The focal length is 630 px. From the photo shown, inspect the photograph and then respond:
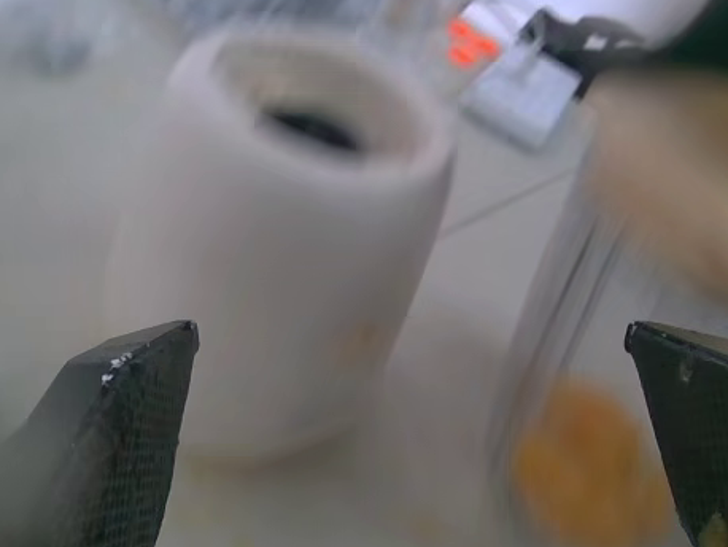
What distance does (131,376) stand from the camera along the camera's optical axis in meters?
0.07

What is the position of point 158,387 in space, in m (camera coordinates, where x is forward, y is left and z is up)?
(0.081, 0.027, -0.015)

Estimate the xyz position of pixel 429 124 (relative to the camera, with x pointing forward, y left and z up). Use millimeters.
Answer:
(242, -25, 57)

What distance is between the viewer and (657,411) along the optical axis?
0.304 feet

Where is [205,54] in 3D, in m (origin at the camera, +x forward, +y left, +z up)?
(0.222, 0.056, 0.077)

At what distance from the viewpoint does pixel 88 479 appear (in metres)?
0.06

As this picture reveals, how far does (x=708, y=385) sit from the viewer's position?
0.259 ft

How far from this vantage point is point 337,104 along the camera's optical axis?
259mm

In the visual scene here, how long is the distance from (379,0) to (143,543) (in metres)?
0.58

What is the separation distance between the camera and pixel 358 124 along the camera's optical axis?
258mm

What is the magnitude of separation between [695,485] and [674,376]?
0.58 inches

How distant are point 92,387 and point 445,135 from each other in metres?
0.20

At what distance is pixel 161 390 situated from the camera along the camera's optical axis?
8.3 cm

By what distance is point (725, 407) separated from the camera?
75mm

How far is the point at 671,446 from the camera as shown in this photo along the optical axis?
0.290ft

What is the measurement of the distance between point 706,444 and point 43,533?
7.5cm
